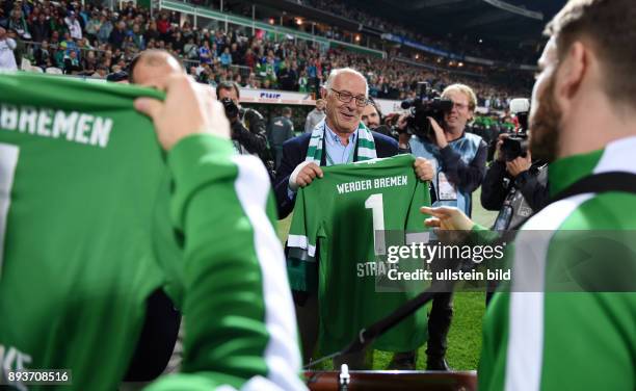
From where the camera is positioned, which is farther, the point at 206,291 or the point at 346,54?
the point at 346,54

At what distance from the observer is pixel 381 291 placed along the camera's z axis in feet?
8.11

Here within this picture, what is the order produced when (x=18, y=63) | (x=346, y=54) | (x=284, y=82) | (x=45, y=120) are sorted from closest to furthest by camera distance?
1. (x=45, y=120)
2. (x=18, y=63)
3. (x=284, y=82)
4. (x=346, y=54)

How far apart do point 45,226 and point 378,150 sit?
7.04ft

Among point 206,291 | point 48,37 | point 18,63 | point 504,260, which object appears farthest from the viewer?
point 48,37

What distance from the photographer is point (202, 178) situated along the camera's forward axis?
68 centimetres

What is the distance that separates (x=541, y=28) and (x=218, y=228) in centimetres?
4322

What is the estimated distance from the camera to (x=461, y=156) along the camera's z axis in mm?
3082

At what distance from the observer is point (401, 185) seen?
252 cm

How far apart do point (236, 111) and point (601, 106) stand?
10.7 feet

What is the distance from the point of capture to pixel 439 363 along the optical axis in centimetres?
296

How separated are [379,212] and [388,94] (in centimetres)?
2000

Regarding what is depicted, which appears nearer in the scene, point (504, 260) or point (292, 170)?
point (504, 260)

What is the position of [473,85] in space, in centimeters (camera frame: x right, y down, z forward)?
(1151, -812, 3706)

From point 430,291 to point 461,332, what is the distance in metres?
2.65

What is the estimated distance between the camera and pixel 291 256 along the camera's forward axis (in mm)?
2455

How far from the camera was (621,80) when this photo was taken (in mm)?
835

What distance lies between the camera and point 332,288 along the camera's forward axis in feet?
8.11

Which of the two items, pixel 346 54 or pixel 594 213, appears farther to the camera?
pixel 346 54

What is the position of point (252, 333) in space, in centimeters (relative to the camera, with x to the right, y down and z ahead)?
(-9, 18, 65)

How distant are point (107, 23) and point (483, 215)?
10.1 metres

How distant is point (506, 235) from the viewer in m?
1.62

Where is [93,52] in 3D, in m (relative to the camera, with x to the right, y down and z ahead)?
(-4.72, -3.00, 10.49)
